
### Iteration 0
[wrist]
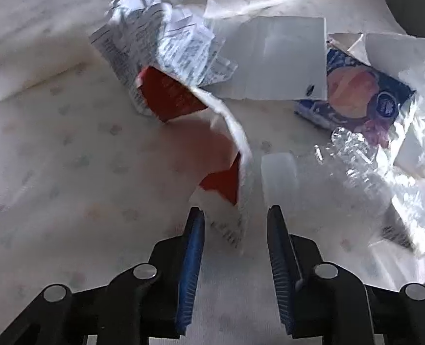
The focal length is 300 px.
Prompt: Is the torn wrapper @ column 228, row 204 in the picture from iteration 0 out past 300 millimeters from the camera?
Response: Nope.

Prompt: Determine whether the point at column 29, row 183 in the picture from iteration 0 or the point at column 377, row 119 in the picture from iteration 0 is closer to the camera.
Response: The point at column 29, row 183 in the picture from iteration 0, it seems.


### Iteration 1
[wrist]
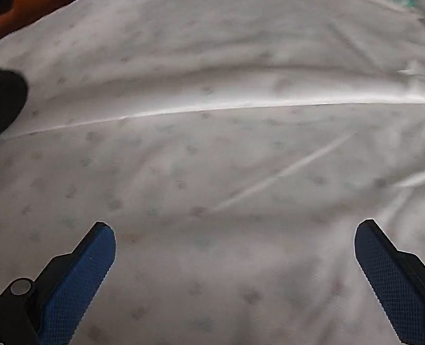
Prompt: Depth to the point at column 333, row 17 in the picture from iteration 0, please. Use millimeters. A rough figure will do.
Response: 319 millimeters from the camera.

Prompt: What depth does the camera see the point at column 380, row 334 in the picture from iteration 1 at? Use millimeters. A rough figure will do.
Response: The camera is 130 millimeters from the point at column 380, row 334 in the picture from iteration 1.

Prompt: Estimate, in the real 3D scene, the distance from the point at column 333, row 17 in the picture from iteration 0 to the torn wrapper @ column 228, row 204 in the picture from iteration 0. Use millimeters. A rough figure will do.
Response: They're about 305 millimeters apart.

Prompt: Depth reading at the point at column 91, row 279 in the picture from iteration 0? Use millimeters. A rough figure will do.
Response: It's about 114 millimeters away.

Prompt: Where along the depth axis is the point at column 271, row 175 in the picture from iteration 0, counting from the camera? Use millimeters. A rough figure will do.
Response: Somewhere near 124 millimeters.

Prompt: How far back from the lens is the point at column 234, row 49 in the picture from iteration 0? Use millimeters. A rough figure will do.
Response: The depth is 204 millimeters.

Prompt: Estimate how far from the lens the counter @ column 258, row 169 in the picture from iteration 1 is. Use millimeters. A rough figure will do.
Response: Looks like 187 millimeters.

